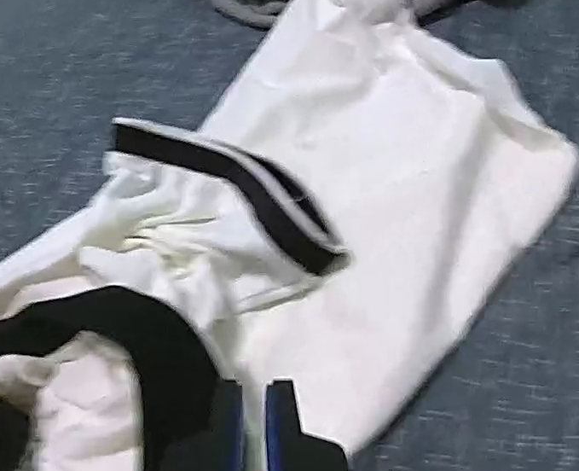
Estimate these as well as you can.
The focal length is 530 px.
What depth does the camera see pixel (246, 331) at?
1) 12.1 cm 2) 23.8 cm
2
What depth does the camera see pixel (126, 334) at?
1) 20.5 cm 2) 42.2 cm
1
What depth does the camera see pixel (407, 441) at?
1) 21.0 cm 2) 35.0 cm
1
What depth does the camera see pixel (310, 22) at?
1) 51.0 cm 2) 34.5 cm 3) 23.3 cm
2
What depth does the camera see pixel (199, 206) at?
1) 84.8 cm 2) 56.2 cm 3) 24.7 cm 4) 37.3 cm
3
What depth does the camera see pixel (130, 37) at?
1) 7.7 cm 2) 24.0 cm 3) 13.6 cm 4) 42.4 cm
4
